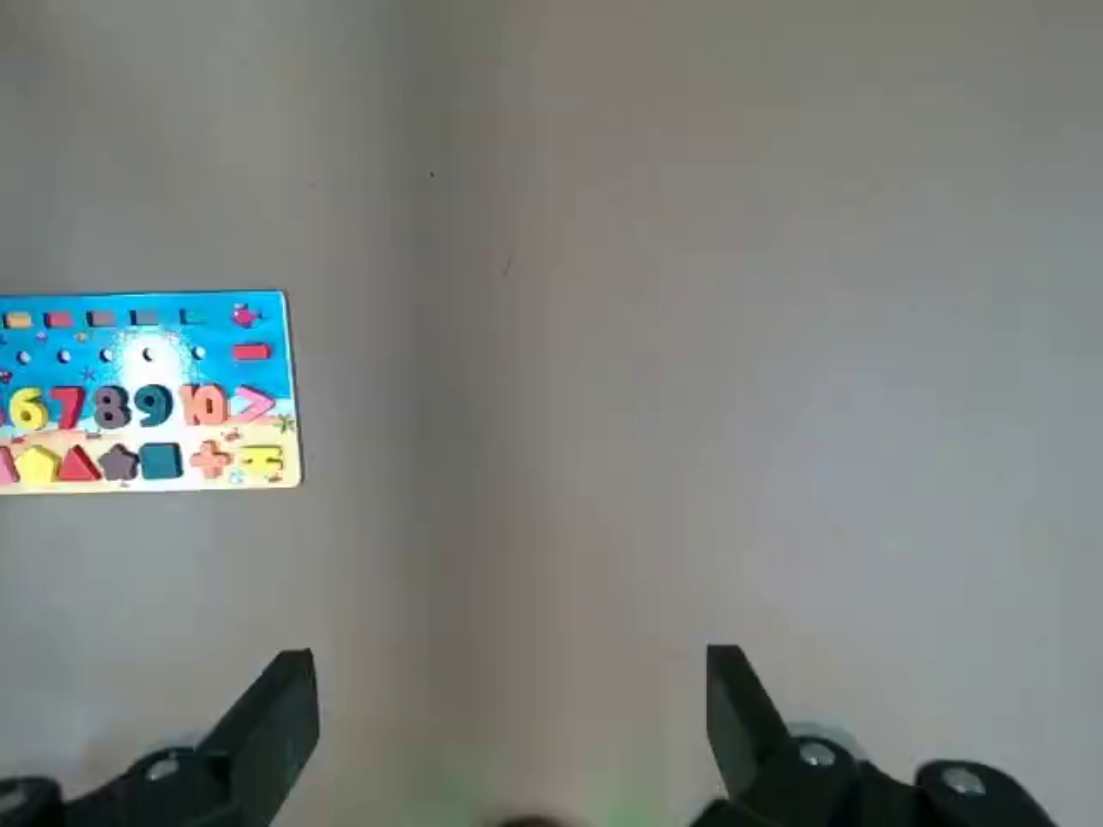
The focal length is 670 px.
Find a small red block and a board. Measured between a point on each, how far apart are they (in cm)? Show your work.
Small red block: at (78, 469), depth ≈ 61.0 cm
Board: at (135, 391), depth ≈ 59.9 cm
Difference in the image plane ≈ 9.3 cm
Depth difference = 61.0 - 59.9 = 1.1 cm
Total distance = sqrt(difference in the image plane^2 + depth difference^2) = sqrt(9.3^2 + 1.1^2) = 9.4 cm
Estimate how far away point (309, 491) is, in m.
0.618
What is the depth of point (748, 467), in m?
0.613
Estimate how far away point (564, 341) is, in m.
0.594
